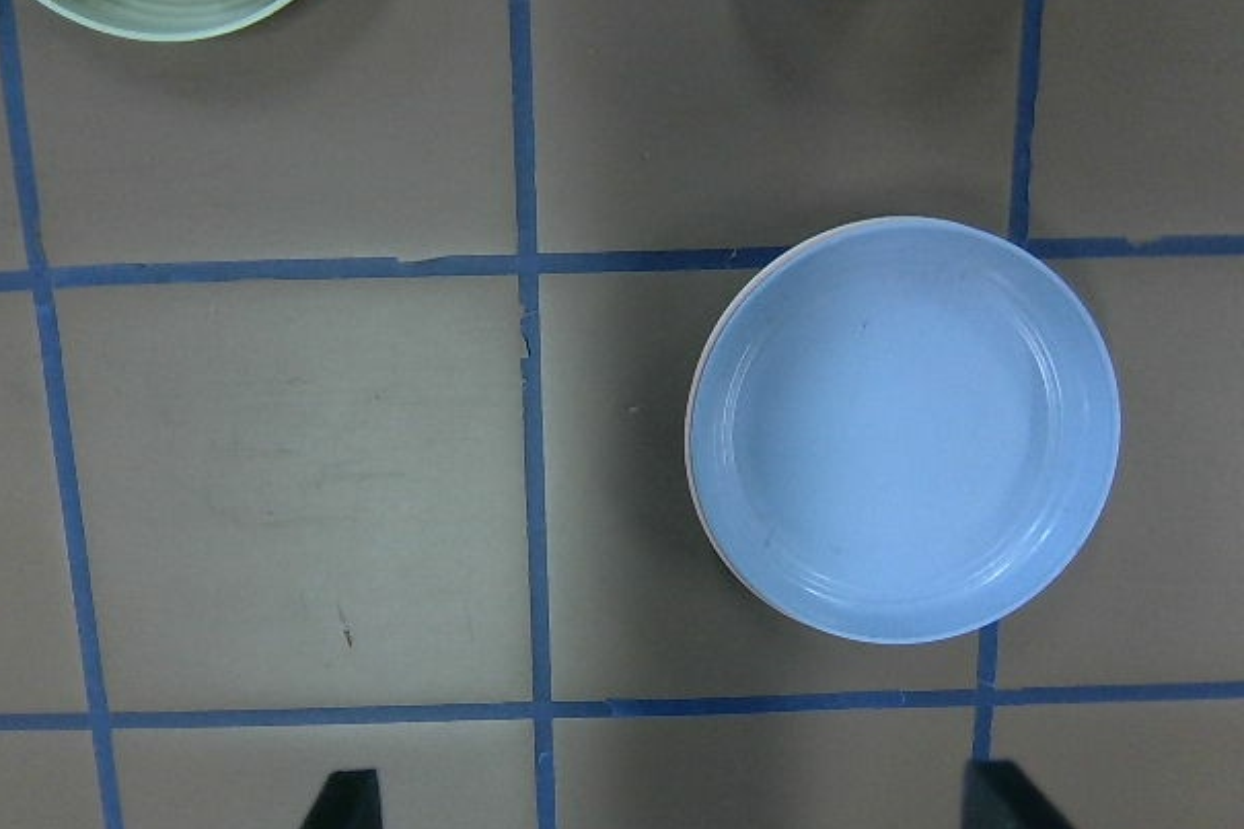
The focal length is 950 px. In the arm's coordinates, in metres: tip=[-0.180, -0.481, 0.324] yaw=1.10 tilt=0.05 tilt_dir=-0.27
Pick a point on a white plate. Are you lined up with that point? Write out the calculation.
White plate: at (903, 414)
Where the gripper would land: (613, 448)
Gap right in the picture ≈ 0.147 m
Gap up in the picture ≈ 0.015 m
Picture right, in the arm's axes = (cos(yaw), sin(yaw)) = (cos(1.10), sin(1.10)) = (0.454, 0.891)
Picture up, in the arm's axes = (-sin(yaw), cos(yaw)) = (-0.891, 0.454)
Move = gap right * picture right + gap up * picture up = 0.147 * (0.454, 0.891) + 0.015 * (-0.891, 0.454) = (0.053, 0.138) m
New position = tip + move = (-0.180, -0.481) + (0.053, 0.138) = (-0.127, -0.343) m
Length of the move = sqrt(0.053^2 + 0.138^2) = 0.148 m
Lined up (within 0.02 m)? 0.148 >= 0.02, so no
